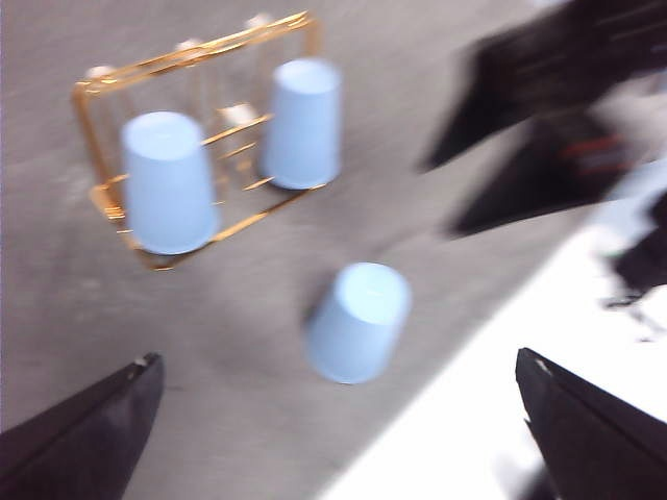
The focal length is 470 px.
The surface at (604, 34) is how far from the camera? 222 millimeters.
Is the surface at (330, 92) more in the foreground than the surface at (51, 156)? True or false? True.
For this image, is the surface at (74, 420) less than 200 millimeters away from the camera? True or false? True.
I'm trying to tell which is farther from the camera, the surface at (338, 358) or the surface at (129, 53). The surface at (129, 53).
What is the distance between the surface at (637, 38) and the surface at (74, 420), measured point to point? 260 millimeters.
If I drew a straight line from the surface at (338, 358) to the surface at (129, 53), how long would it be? 509 millimeters.
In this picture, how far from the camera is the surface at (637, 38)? 217 millimeters.
